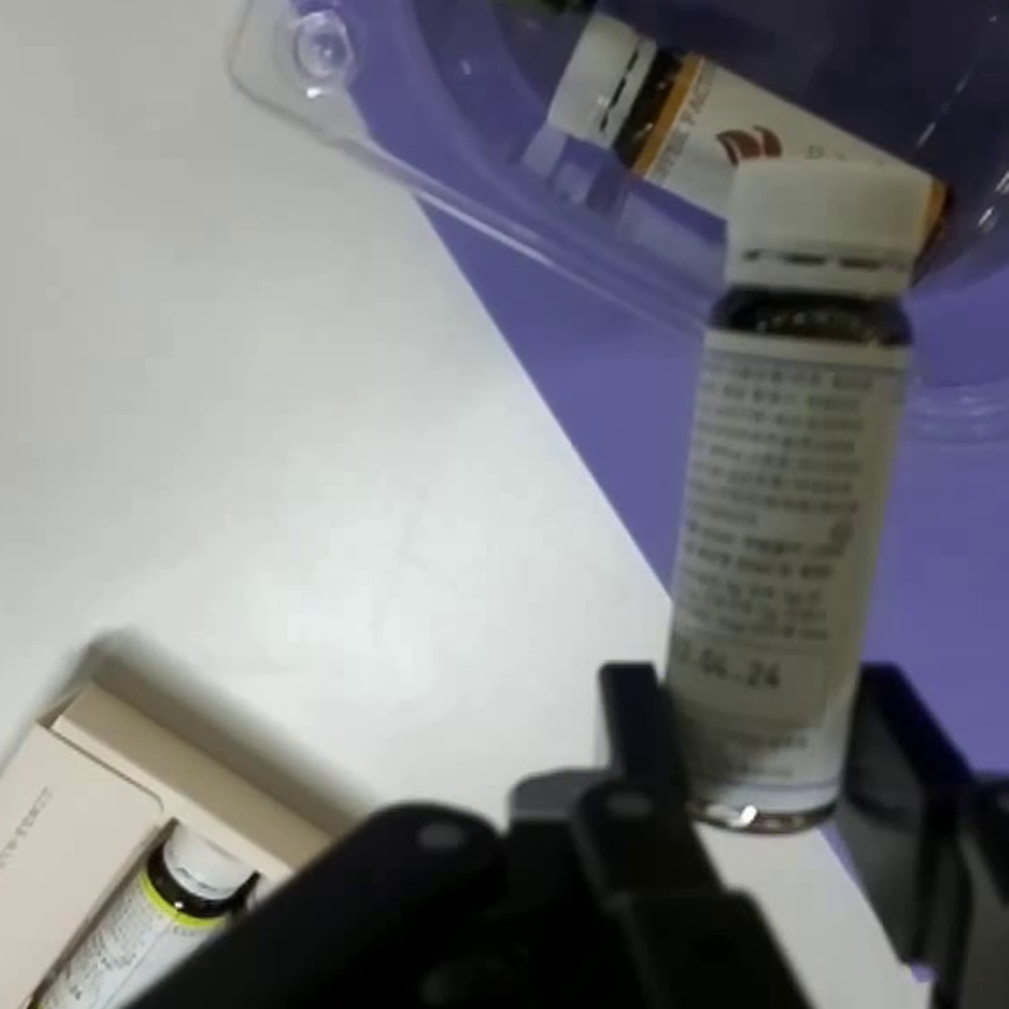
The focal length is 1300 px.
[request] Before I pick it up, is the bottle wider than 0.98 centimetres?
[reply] yep
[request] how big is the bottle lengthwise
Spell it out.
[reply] eight centimetres
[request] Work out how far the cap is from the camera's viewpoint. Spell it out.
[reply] fourteen centimetres
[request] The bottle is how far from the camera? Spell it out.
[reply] fifteen centimetres
